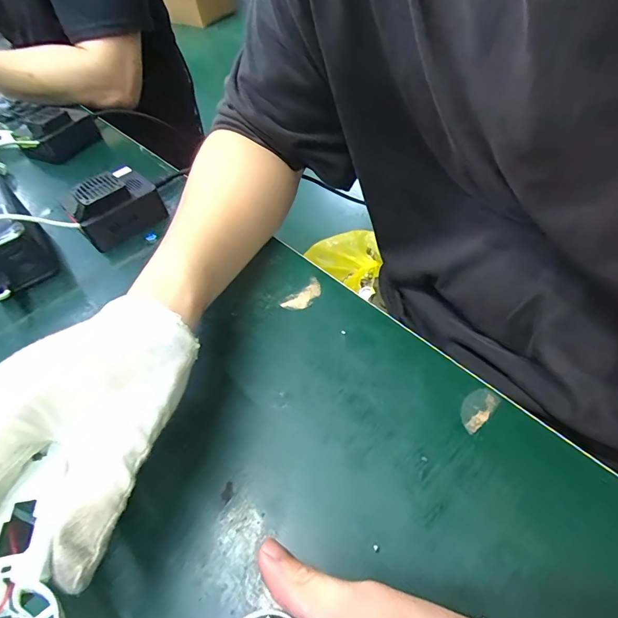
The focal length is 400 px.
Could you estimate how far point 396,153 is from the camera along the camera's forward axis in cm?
32.2

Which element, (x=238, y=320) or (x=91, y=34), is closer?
(x=238, y=320)

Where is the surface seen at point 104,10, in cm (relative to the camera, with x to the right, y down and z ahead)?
(-27.7, -40.5, 54.8)

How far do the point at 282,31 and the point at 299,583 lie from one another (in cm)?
33.1

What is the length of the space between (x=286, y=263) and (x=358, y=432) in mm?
158

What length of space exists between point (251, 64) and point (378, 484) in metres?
0.311

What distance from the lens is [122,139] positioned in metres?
0.611

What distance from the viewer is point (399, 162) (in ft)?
1.076

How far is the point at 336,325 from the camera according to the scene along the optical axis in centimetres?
29.2

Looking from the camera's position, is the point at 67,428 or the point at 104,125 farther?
the point at 104,125

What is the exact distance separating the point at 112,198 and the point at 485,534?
1.230ft

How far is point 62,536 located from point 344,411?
152mm

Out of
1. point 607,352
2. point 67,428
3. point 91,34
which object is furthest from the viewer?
point 91,34

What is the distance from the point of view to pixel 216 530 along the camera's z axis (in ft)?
0.696

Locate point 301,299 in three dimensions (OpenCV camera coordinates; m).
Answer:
(-0.005, -0.007, 0.311)

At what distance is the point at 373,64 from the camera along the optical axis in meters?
0.265

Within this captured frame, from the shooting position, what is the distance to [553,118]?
0.195 m

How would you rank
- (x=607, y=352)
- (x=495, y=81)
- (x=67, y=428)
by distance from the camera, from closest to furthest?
(x=67, y=428)
(x=495, y=81)
(x=607, y=352)

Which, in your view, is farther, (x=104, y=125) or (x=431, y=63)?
(x=104, y=125)

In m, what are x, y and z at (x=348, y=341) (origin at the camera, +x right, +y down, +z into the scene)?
(0.028, 0.023, 0.282)

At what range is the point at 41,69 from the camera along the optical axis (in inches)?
23.29

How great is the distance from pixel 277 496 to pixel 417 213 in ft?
0.847

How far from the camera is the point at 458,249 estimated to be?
353 millimetres
